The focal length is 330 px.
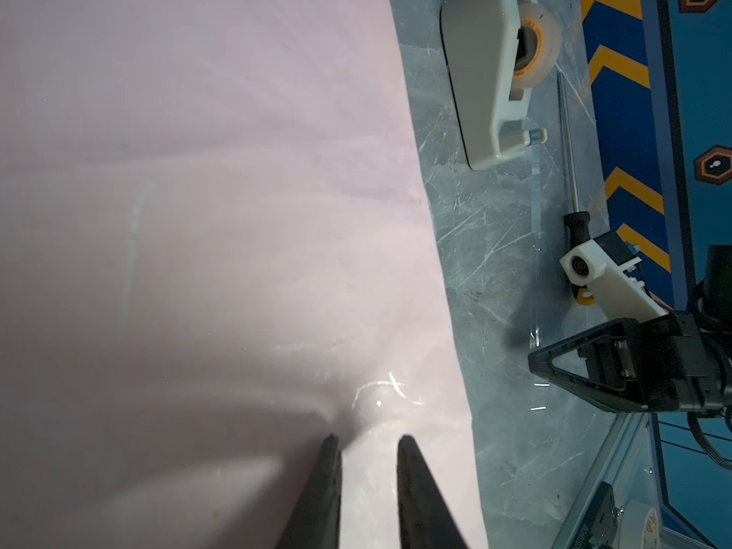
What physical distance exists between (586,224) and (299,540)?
16.08 inches

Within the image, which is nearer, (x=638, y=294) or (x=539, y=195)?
(x=638, y=294)

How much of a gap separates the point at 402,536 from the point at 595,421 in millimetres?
458

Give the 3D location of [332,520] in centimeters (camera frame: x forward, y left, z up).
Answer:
(7.5, 0.7, -5.1)

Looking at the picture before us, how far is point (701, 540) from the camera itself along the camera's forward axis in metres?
0.572

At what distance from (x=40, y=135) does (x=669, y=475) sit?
33.94 inches

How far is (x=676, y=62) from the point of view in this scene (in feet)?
1.373

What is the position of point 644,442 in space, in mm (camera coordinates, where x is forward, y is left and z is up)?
(552, -467, -262)

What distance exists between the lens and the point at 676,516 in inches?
23.23

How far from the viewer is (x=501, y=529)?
0.950ft

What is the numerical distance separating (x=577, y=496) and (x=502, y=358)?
235mm

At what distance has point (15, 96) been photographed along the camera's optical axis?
0.064 m

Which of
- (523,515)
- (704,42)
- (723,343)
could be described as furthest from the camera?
(704,42)

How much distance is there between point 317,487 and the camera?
7.4cm

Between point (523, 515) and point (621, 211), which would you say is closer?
point (523, 515)

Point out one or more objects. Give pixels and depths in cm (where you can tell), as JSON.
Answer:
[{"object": "pink paper", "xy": [167, 183]}, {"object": "beige tape dispenser", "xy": [491, 75], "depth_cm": 23.0}]

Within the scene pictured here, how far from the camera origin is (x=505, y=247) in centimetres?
29.8

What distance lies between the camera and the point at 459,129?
257 mm
